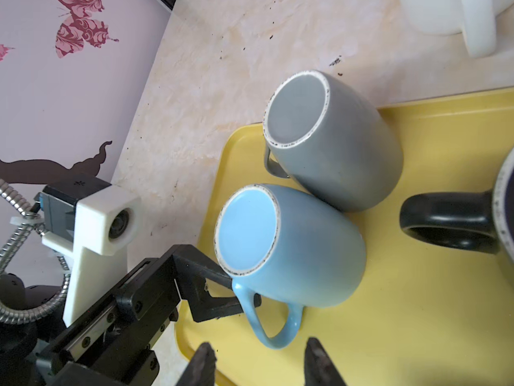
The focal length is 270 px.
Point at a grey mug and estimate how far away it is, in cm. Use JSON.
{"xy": [330, 143], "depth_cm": 17.1}
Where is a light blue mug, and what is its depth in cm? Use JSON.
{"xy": [283, 245], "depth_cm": 16.4}
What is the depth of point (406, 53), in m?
0.252
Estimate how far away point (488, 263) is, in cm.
17.4
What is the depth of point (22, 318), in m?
0.190
